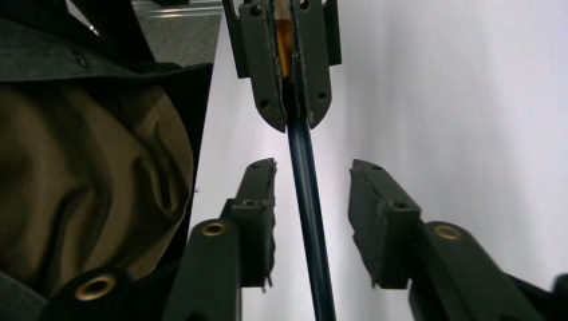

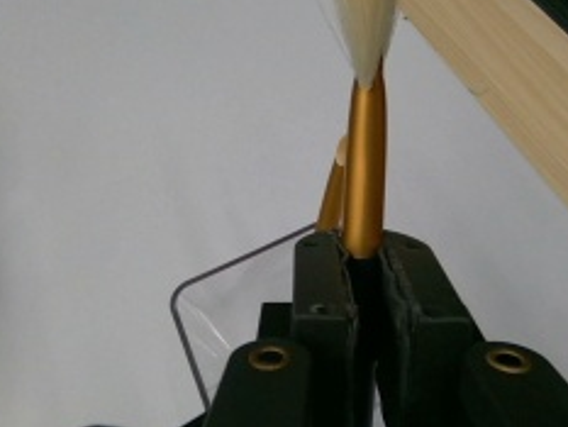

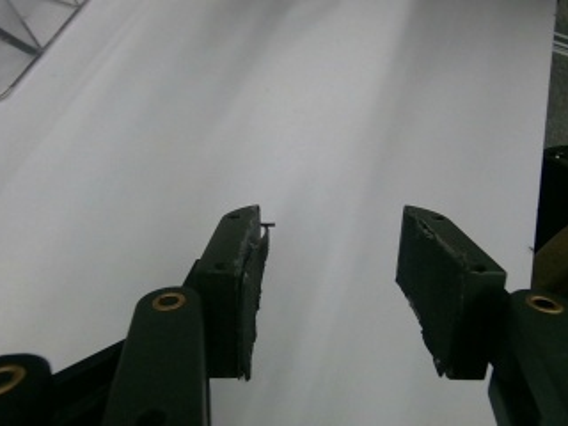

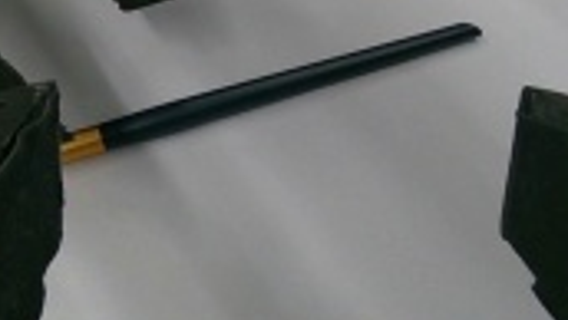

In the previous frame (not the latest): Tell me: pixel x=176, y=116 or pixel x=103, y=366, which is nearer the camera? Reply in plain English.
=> Measured from the camera, the closer of pixel x=176, y=116 and pixel x=103, y=366 is pixel x=103, y=366.
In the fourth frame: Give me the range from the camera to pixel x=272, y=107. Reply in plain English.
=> The photo places pixel x=272, y=107 at a depth of 19.9 cm.
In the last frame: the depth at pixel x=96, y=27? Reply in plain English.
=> The z-distance from the camera to pixel x=96, y=27 is 21.5 cm.
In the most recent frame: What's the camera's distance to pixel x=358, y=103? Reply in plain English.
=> Seen from the camera, pixel x=358, y=103 lies at a depth of 19.8 cm.
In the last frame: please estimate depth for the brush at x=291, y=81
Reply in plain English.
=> From the lens, the brush at x=291, y=81 is about 19.8 cm away.
